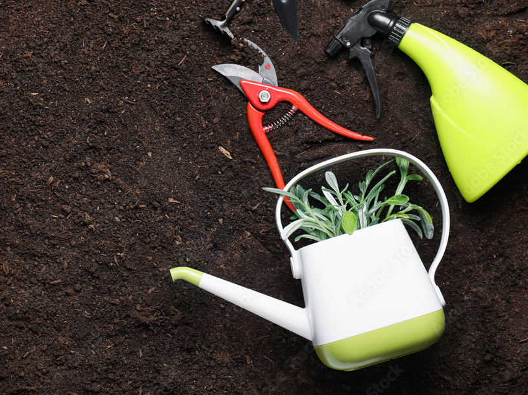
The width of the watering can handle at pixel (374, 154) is 185 millimeters.
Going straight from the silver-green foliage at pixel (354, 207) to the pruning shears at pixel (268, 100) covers 171 millimeters.
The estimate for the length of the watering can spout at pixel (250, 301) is 166 millimeters.
